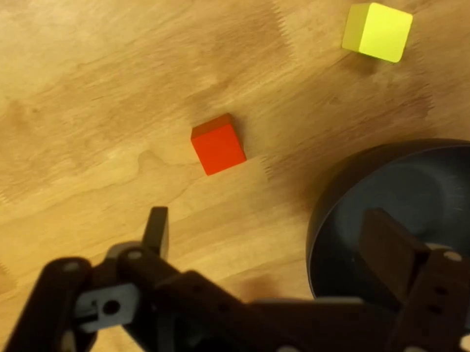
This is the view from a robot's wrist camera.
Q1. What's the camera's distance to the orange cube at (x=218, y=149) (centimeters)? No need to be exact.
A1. about 26cm

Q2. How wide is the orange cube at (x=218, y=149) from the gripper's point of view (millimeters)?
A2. about 33mm

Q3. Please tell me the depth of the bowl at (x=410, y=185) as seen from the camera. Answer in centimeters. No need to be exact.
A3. about 30cm

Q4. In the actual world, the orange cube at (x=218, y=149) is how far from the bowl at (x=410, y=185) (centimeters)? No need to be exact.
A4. about 17cm

